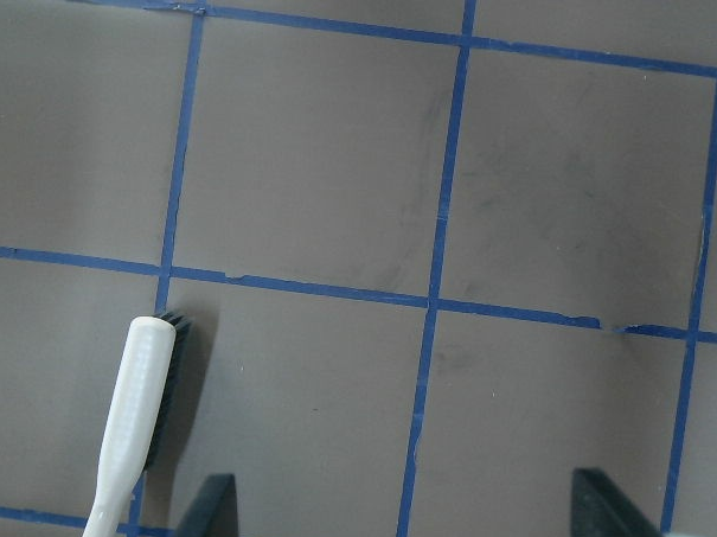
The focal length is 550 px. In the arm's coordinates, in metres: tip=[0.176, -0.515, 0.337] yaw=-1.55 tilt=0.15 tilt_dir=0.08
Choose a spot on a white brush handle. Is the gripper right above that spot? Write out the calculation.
White brush handle: at (138, 394)
Going straight down, the gripper lands at: (379, 370)
Gap right in the picture ≈ -0.196 m
Gap up in the picture ≈ -0.011 m
Picture right, in the arm's axes = (cos(yaw), sin(yaw)) = (cos(-1.55), sin(-1.55)) = (0.021, -1.000)
Picture up, in the arm's axes = (-sin(yaw), cos(yaw)) = (1.000, 0.021)
Move = gap right * picture right + gap up * picture up = -0.196 * (0.021, -1.000) + (-0.011) * (1.000, 0.021) = (-0.015, 0.196) m
Target = tip + move = (0.176, -0.515) + (-0.015, 0.196) = (0.161, -0.319) m
Distance to move = sqrt((-0.015)^2 + 0.196^2) = 0.197 m
Lined up (within 0.02 m)? 0.197 >= 0.02, so no
